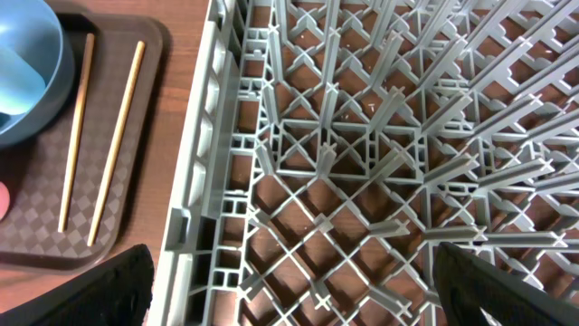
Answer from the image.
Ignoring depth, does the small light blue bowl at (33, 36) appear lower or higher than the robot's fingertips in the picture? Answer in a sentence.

The small light blue bowl at (33, 36) is higher in the picture.

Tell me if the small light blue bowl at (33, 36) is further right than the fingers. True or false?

false

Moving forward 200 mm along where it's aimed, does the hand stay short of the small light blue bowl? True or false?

true

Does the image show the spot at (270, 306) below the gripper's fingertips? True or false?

True.

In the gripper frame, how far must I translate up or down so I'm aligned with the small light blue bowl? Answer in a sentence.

From the hand camera's perspective, the small light blue bowl is offset from the gripper centerline by 62 mm up.

